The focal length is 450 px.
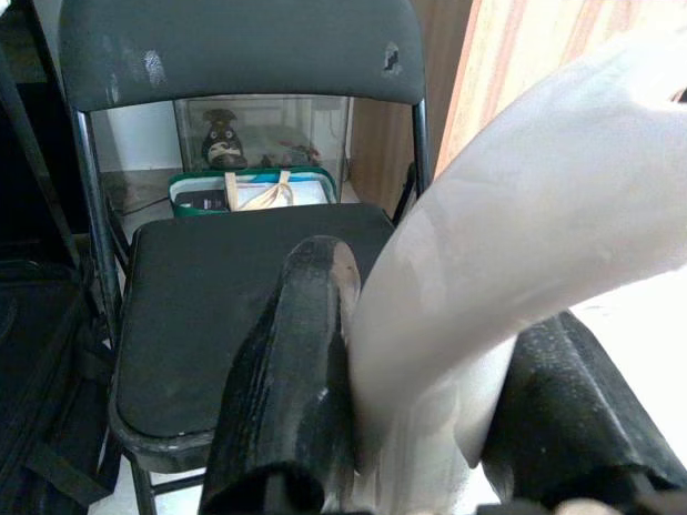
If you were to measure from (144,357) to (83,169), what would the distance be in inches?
9.26

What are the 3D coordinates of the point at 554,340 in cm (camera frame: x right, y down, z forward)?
(3.0, 1.2, 6.2)

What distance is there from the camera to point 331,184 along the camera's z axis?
105.9 centimetres

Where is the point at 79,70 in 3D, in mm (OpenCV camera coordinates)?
(-293, -207, 492)

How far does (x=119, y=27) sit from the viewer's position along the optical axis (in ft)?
1.62

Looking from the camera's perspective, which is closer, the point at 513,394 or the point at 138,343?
the point at 513,394

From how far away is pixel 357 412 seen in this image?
0.07m

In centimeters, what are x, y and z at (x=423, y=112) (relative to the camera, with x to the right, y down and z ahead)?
(11.4, -20.5, 62.6)

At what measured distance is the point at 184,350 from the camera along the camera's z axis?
47.6 cm

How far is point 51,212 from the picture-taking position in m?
0.81

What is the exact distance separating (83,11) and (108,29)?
0.03m

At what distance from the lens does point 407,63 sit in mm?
597

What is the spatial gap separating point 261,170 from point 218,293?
1.878 feet

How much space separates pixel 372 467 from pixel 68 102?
0.57 metres

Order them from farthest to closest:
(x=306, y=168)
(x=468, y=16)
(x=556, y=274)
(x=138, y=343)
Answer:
(x=306, y=168), (x=468, y=16), (x=138, y=343), (x=556, y=274)

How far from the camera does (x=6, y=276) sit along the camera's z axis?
804 mm

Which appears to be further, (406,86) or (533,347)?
(406,86)

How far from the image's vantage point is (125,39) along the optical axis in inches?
19.61

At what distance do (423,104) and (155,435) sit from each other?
1.705 feet

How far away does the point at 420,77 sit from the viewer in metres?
0.61

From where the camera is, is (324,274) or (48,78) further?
(48,78)

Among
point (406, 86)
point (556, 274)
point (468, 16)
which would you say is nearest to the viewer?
point (556, 274)

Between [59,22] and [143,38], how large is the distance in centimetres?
8.8
